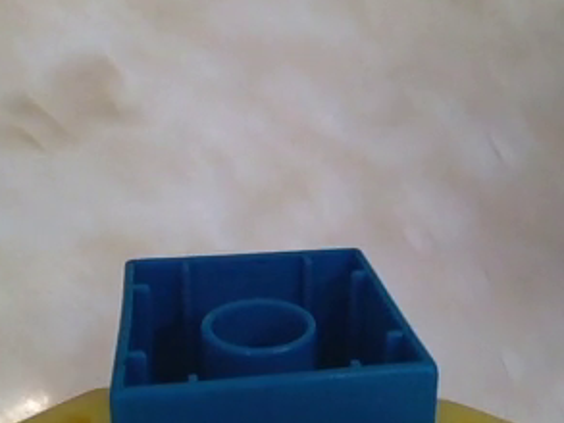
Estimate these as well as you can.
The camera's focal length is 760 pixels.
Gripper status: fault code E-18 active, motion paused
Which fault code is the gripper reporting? The gripper is reporting fault code E-18.
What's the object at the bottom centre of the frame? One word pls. Brick
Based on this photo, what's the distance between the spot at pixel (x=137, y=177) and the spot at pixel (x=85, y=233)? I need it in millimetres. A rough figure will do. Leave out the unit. 25
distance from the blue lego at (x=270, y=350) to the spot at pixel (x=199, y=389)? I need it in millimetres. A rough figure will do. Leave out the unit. 13
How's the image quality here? Soft and a bit blurry, low resolution.
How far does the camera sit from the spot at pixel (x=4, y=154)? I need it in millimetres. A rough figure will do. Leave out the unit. 246
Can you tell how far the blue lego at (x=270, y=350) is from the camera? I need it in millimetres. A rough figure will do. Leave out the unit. 82
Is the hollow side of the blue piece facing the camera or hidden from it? Its hollow side is facing the camera.
